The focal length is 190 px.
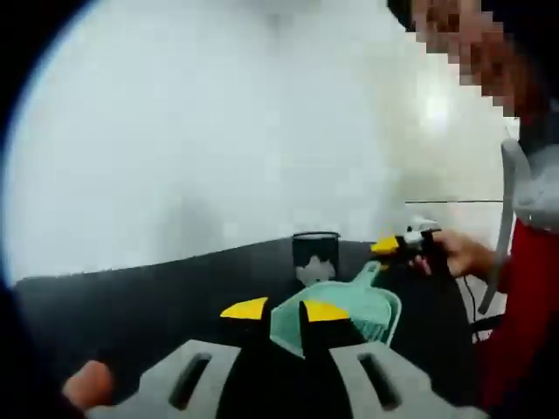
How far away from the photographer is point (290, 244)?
0.74 meters

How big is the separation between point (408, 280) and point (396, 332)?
167mm

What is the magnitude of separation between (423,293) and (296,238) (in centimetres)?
24.7

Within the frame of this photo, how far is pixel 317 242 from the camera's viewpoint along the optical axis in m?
0.32

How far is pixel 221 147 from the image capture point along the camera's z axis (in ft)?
2.17

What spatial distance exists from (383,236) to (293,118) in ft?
2.35

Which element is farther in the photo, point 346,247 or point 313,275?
point 346,247

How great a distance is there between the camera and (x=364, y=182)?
698 millimetres

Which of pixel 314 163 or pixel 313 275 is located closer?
pixel 313 275

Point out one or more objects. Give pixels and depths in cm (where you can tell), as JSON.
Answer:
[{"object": "white wall", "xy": [218, 131], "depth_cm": 64.3}, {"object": "red sleeve", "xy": [524, 297]}, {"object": "teal dustpan", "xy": [336, 292], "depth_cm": 23.0}, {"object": "black tabletop", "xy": [132, 305]}, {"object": "dark cup", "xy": [315, 248], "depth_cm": 31.6}]

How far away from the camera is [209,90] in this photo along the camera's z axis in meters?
0.58

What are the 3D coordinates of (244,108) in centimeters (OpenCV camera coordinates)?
(-18.2, -48.0, 73.9)

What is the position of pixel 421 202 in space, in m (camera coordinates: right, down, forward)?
(0.509, -0.038, 0.549)

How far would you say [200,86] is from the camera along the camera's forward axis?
0.55 meters

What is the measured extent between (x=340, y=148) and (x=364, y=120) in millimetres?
176

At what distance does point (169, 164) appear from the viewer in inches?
19.65

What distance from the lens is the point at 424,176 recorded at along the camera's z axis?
0.54 metres
